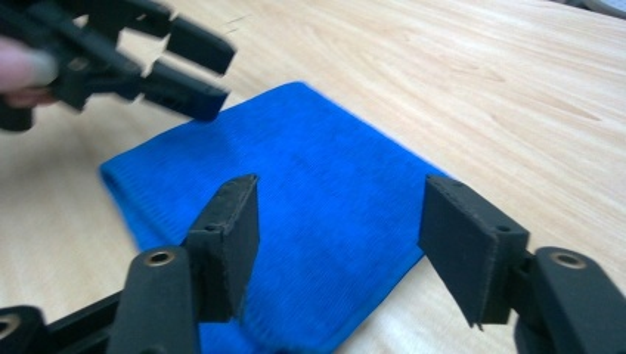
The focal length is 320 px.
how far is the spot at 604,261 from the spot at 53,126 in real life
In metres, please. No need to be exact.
0.38 m
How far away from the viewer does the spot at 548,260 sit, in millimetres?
64 mm
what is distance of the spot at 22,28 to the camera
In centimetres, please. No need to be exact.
13 cm
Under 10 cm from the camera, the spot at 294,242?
no
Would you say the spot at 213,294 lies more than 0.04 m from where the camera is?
yes
